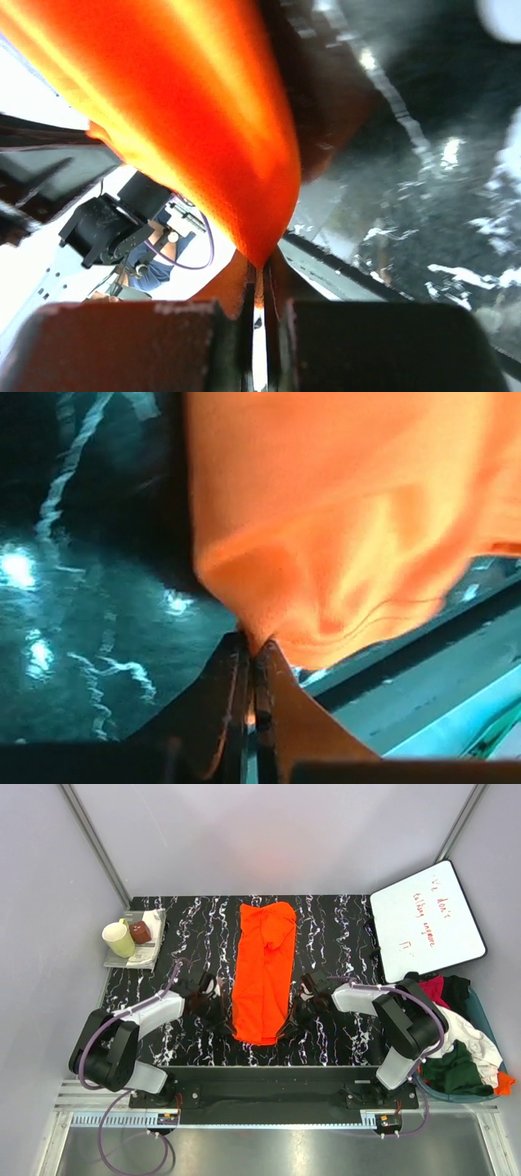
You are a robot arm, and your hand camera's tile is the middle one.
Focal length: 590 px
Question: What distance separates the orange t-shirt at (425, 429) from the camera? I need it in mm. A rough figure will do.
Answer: 136

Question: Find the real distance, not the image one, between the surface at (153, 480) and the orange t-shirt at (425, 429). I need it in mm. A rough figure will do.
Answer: 64

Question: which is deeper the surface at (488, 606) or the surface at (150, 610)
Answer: surface at (488, 606)

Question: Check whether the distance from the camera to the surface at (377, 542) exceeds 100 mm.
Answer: Yep

